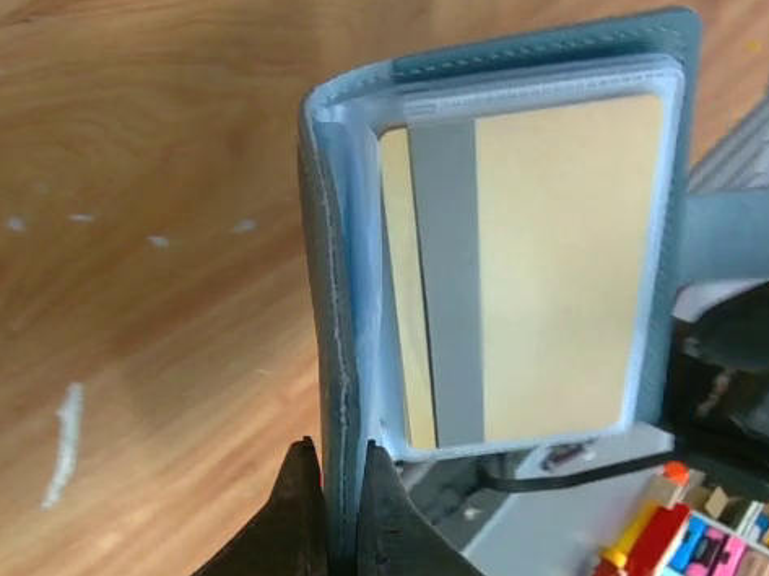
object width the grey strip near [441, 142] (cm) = 1.1
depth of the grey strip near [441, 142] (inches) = 4.9
